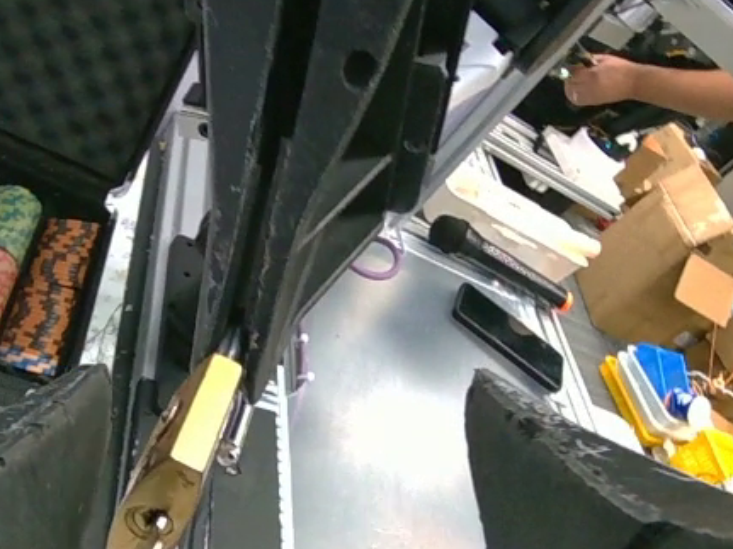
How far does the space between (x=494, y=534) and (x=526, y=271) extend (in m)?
0.909

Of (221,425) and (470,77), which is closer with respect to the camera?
(221,425)

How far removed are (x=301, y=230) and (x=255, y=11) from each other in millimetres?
49

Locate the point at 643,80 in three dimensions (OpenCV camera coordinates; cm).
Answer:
(45.9, -32.4, 127.8)

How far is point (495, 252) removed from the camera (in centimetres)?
99.0

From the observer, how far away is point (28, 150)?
0.572 meters

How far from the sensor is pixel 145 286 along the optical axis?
612 mm

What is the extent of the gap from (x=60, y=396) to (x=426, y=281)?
2.597 feet

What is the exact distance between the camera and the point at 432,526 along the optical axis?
630mm

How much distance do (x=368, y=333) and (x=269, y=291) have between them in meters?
0.596

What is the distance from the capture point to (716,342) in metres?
3.440

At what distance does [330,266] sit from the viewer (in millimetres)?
201

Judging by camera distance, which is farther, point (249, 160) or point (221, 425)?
point (249, 160)

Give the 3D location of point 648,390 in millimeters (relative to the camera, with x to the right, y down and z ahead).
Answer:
(1039, 431, 2816)

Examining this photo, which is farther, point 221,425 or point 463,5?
point 463,5

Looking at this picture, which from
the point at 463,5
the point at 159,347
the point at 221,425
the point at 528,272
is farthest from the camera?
the point at 528,272

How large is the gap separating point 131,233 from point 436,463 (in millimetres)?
351

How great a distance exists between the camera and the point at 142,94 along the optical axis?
1.944 feet

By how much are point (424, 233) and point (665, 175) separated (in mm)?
2728

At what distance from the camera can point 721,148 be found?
434.8 centimetres

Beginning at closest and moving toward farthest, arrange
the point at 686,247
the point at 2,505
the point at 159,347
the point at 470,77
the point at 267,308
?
the point at 2,505
the point at 267,308
the point at 470,77
the point at 159,347
the point at 686,247

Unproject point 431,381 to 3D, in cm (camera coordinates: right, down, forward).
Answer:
(6.5, 11.1, 76.9)

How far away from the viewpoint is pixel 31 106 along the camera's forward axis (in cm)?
56.7
